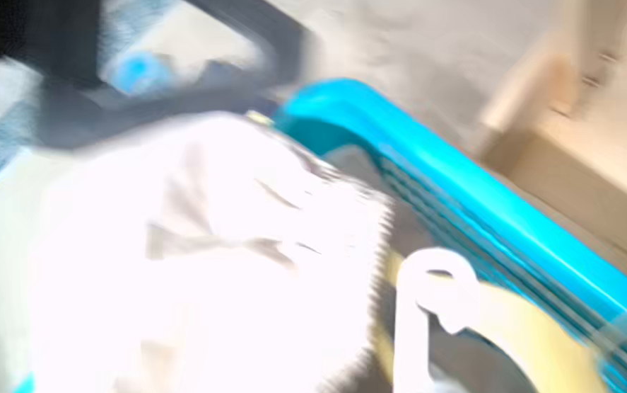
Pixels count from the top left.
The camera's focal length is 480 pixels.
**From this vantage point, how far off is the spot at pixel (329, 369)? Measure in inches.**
Roughly 6.8 inches from the viewpoint.

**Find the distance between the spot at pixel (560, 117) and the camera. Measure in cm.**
Its depth is about 31.8 centimeters.

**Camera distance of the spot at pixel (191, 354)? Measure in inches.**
It's roughly 8.4 inches from the lens.

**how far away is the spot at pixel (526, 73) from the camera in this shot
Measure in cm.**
I'd say 29.1 centimeters.

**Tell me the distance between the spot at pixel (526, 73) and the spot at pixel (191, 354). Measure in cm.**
Straight line: 24.2 centimeters.

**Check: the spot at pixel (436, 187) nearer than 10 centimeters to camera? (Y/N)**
N.

